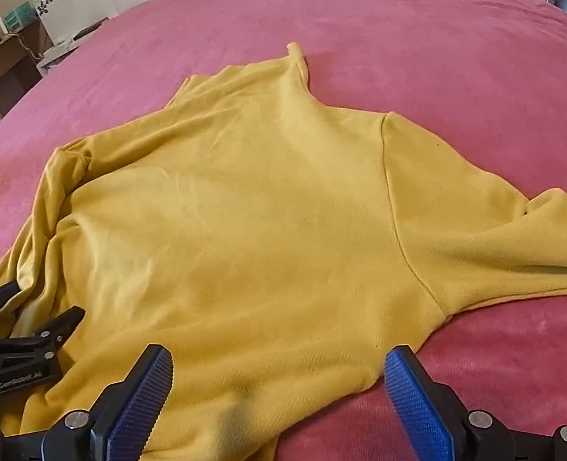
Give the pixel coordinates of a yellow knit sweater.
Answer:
(255,236)

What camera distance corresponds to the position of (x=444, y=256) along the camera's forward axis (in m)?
0.185

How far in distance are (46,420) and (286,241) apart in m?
0.200

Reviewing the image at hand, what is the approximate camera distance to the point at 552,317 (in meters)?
0.158

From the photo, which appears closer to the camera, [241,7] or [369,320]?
[369,320]

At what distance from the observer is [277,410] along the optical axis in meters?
0.144

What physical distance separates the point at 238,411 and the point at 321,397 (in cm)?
4.0

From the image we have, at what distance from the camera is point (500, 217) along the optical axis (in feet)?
0.638

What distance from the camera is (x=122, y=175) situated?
0.963ft

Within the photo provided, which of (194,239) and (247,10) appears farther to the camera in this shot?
(247,10)

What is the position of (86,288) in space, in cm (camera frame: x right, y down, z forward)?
(-14.9, 4.1, 22.7)

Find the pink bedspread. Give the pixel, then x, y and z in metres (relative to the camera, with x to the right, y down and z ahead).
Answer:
(529,63), at (0.325, -0.230, 0.332)

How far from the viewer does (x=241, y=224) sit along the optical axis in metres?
0.233

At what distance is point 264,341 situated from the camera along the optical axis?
179 millimetres

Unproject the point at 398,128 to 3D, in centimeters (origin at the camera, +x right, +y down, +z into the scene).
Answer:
(8.7, -7.9, 24.5)

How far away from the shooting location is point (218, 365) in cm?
16.9

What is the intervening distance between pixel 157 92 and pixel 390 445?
462 millimetres

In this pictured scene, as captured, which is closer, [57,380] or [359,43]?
[57,380]

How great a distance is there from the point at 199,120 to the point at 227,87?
0.057 metres
